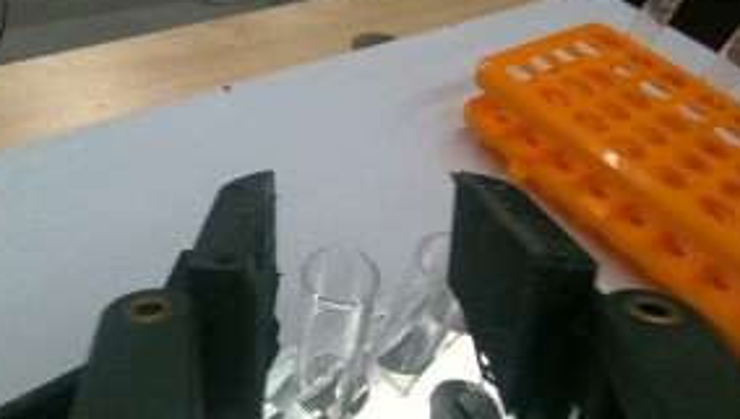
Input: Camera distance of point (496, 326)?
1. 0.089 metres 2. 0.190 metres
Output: 1.
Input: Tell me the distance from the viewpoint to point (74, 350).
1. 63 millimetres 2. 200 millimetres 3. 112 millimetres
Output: 2.
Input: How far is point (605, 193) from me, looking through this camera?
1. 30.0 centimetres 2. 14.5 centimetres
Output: 1.
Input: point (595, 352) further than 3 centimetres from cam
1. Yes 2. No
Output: 1.
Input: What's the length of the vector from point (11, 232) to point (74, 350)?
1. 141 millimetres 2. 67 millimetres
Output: 2.
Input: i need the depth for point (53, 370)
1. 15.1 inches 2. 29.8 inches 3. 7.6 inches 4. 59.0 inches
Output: 3.
